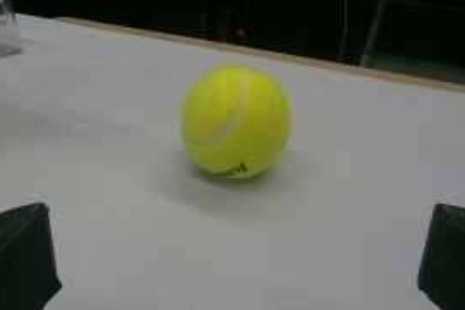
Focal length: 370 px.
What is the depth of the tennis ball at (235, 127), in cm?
20.5
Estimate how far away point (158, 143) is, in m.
0.275
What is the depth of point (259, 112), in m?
0.198
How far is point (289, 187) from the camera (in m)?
0.235
